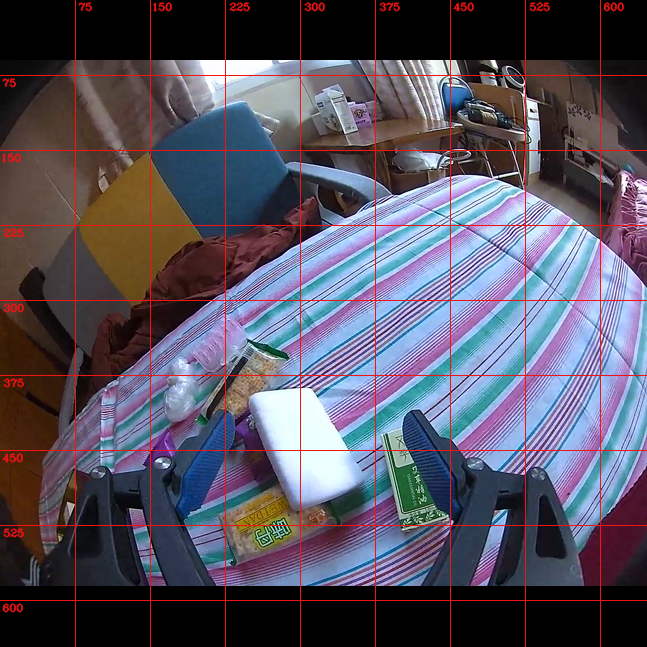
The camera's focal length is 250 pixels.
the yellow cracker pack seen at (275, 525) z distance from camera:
5.9 in.
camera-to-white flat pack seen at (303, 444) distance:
6.5 in.
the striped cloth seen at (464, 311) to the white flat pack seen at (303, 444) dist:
7.6 in.
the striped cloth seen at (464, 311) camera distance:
8.5 in.
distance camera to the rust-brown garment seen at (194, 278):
17.1 in.
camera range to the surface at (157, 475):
2.4 in.
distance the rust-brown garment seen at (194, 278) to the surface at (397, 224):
14.9 in.
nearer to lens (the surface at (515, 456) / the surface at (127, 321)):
The surface at (515, 456).
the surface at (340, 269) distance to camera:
12.1 in.
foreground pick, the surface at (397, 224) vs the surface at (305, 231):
The surface at (397, 224).
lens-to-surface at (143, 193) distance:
22.1 in.
